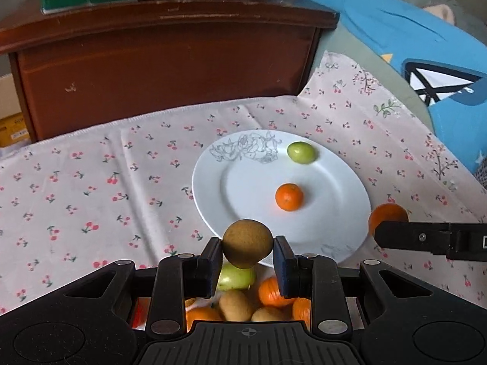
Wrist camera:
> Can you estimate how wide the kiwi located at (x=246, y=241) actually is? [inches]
Approximately 1.1 inches.
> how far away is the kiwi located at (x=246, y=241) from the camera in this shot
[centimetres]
Roughly 14.9 centimetres from the viewpoint.
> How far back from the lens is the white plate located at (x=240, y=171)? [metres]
Depth: 0.334 metres.
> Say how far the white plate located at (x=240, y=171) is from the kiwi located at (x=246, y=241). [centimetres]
Looks like 18.9 centimetres.
